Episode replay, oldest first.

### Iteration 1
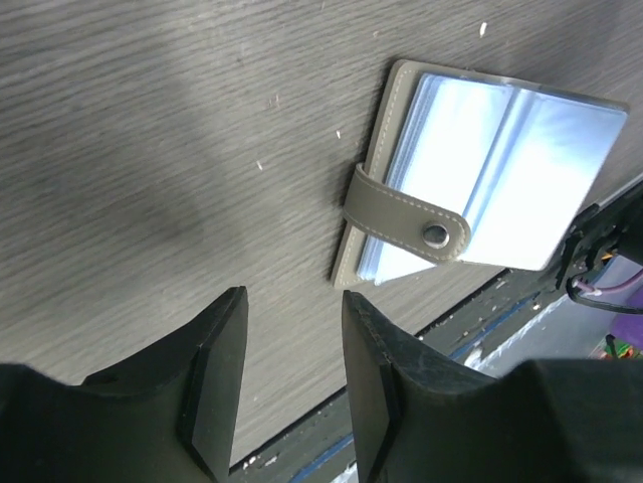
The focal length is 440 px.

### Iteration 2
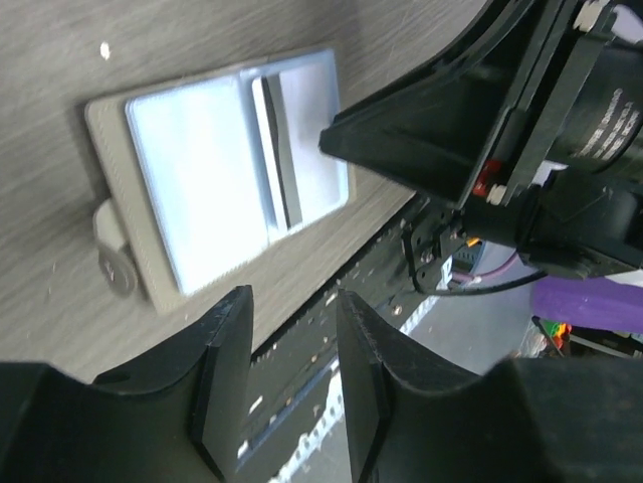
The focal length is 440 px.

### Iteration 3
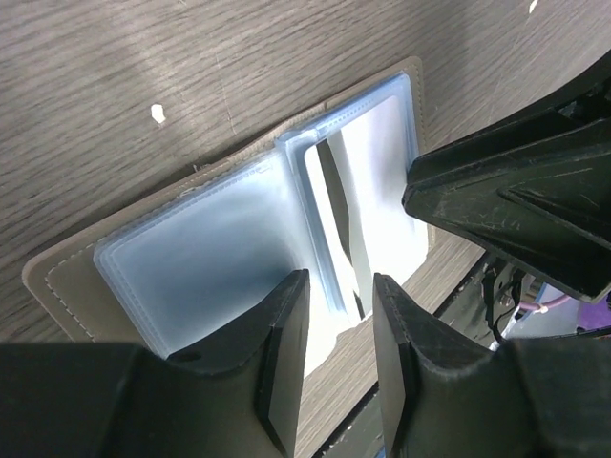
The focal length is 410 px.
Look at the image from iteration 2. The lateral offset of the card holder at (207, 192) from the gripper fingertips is 4.2 centimeters to the left.
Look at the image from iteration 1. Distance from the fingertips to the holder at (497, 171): 13.8 centimeters.
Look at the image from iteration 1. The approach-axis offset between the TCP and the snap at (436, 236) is 2.2 centimeters.
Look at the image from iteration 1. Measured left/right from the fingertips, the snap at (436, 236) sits 5.3 centimeters to the right.
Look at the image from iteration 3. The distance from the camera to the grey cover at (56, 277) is 10.3 centimeters.
